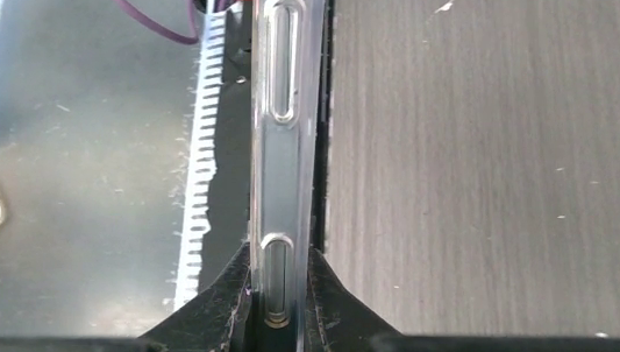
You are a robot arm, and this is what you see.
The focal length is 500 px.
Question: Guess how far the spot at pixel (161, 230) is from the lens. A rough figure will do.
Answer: Approx. 18 inches.

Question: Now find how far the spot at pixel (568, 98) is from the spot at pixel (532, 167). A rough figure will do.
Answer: Approx. 2 inches.

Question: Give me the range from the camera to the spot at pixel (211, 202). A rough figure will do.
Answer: Approx. 18 inches.

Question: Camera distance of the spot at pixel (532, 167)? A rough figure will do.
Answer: Approx. 15 inches.

